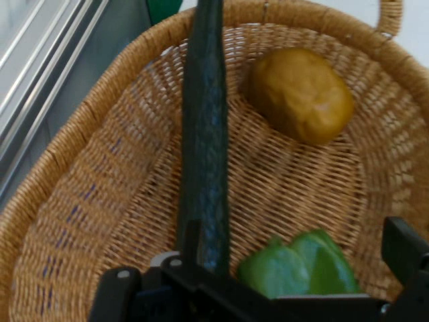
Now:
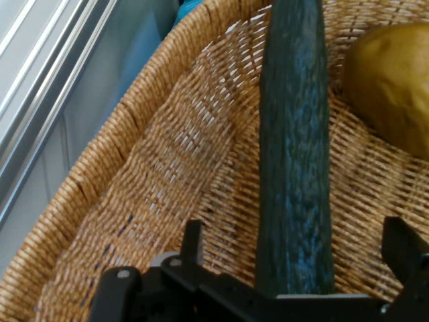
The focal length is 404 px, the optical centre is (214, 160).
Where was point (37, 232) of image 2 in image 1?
[24, 186]
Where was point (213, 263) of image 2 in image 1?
[154, 220]
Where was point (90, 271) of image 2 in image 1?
[63, 222]
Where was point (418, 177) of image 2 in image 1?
[302, 157]
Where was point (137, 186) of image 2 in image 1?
[98, 163]
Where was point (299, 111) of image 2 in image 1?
[204, 106]
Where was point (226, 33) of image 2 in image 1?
[162, 55]
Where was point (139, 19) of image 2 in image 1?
[117, 45]
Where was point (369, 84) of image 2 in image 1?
[261, 90]
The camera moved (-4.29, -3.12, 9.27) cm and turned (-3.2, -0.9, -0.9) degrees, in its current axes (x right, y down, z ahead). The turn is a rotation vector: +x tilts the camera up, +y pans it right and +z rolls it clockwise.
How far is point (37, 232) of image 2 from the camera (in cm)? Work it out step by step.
Same point in image 1: (24, 186)
Lens distortion: small
Without the rotation = (24, 186) rotated by (3.2, 0.9, 0.9) degrees = (32, 160)
Disparity in y = 160 - 232 = -72 px
Pixels from centre = 160 - 160 = 0 px
Depth = (focal length * move down - pixels from centre * move ahead) / disparity = (404 * (-3.12) - 0 * 9.27) / (-72) = (-1260.48 - 0) / (-72) = -1260.48 / (-72) = 17.5 cm
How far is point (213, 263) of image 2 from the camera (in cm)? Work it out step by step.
Same point in image 1: (154, 220)
Lens distortion: small
Without the rotation = (154, 220) rotated by (3.2, 0.9, 0.9) degrees = (160, 196)
Disparity in y = 196 - 263 = -67 px
Pixels from centre = 196 - 160 = 36 px
Depth = (focal length * move down - pixels from centre * move ahead) / disparity = (404 * (-3.12) - 36 * 9.27) / (-67) = (-1260.48 - 333.72) / (-67) = -1594.2 / (-67) = 23.8 cm
